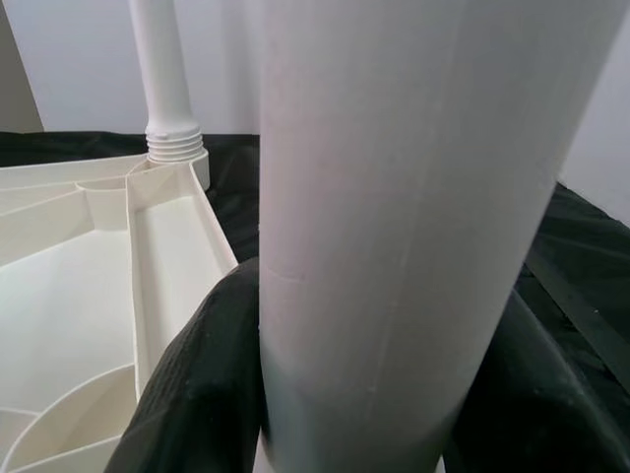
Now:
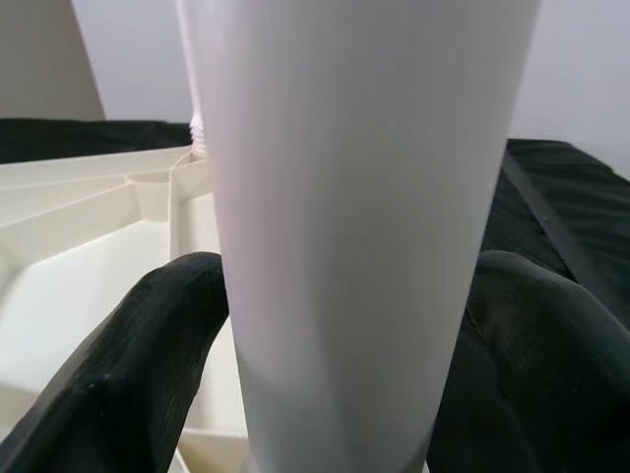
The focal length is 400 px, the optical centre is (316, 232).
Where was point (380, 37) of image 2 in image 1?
out of view
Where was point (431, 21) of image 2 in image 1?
out of view
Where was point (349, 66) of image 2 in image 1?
out of view
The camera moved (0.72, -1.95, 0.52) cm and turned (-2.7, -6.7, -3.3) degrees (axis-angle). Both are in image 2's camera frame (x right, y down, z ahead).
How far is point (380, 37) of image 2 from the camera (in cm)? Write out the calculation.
Match in image 1: out of view, so can't triangulate
Estimated depth: about 3.9 cm
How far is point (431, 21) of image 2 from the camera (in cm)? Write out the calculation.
Match in image 1: out of view, so can't triangulate
Estimated depth: about 4.0 cm
